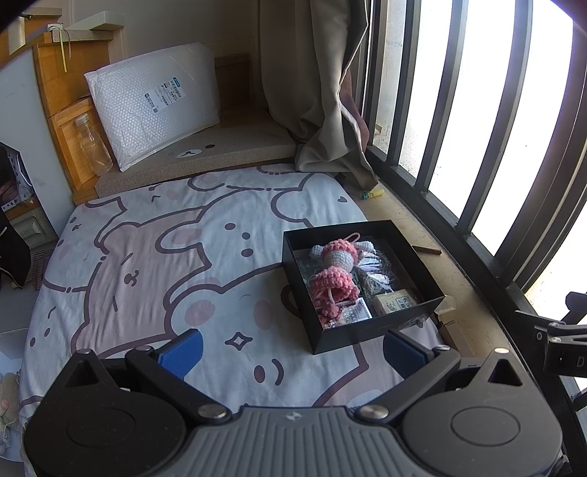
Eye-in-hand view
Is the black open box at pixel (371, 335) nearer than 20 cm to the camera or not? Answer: No
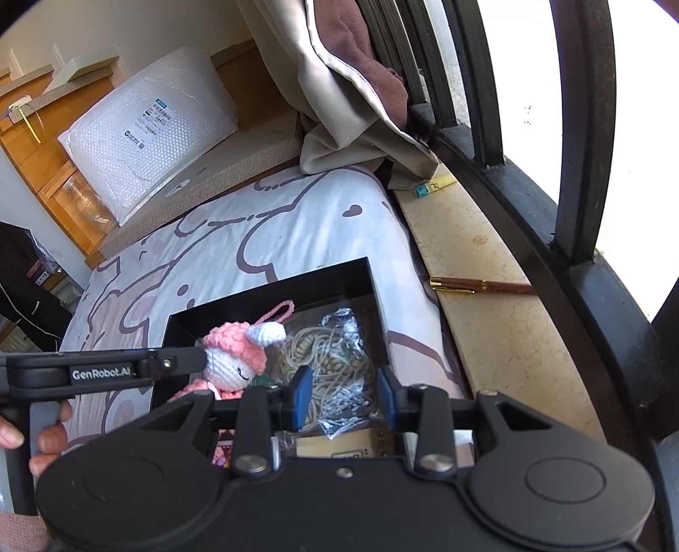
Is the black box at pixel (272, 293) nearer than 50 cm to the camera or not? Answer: Yes
